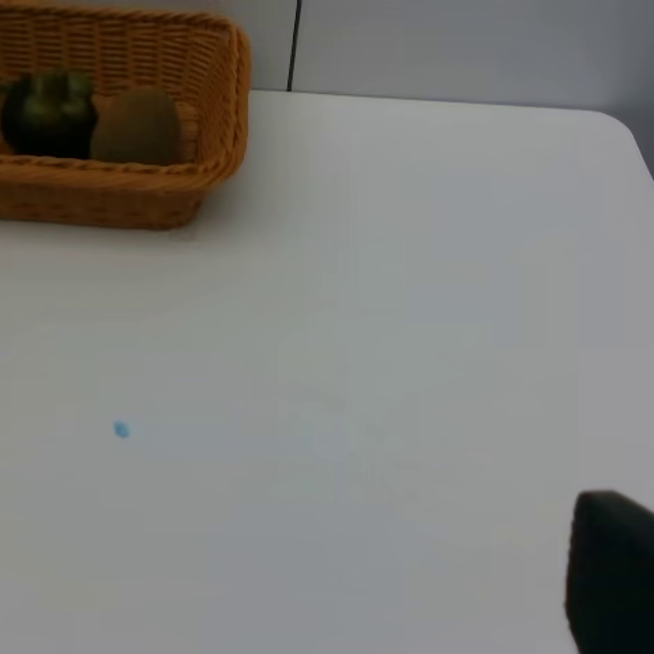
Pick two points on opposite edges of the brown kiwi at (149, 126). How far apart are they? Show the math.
Physical size ≈ 5.8 cm
Edge pixels: (97, 126), (180, 126)
Size in pixels = 180 − 97 = 83 px
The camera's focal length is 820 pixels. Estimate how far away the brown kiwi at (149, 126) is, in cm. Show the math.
Distance from the camera = focal length × physical size ÷ size in pixels = 820 × 5.8 ÷ 83 = 57.3 cm
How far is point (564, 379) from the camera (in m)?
0.513
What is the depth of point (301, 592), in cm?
40.9
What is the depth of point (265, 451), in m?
0.466
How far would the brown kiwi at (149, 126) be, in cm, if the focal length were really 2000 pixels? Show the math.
Distance from the camera = focal length × physical size ÷ size in pixels = 2000 × 5.8 ÷ 83 = 139.8 cm
